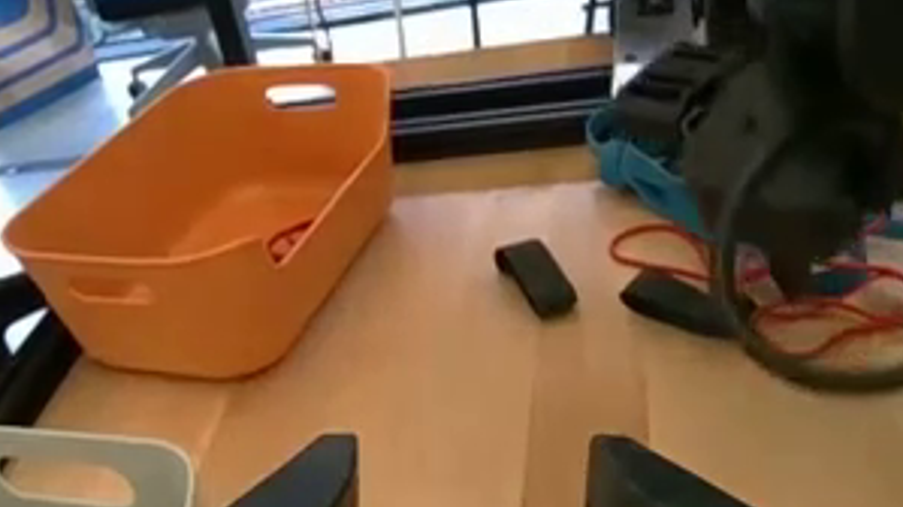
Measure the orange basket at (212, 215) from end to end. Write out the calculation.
Actual size ≈ 21.3 cm
Edge pixels: (77, 340), (389, 98)
Size in pixels = √((389 - 77)² + (340 - 98)²) = 395 px
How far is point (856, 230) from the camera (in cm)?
27.6
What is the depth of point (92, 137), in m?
3.158
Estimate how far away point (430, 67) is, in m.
0.716
